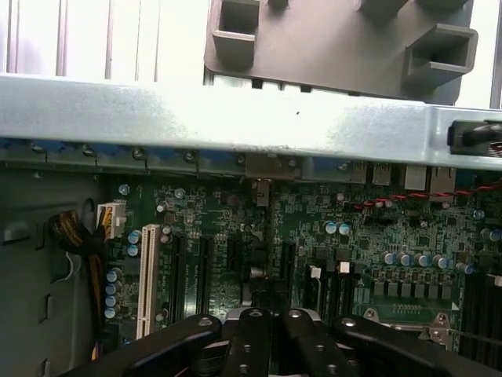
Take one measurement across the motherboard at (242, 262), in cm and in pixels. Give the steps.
True size ~ 29.4 cm
Endpoints: (108, 260), (493, 267)
Size in pixels = sqrt((493 - 108)**2 + (267 - 260)**2) = 385 px
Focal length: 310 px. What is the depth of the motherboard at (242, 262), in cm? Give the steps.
Depth = focal length * true size / size in pixels = 310 * 29.4 / 385 = 23.7 cm
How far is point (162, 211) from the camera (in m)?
0.231
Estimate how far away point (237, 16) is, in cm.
21.3
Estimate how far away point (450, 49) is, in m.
0.221
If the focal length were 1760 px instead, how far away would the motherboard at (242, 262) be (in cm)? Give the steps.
Depth = focal length * true size / size in pixels = 1760 * 29.4 / 385 = 134.4 cm
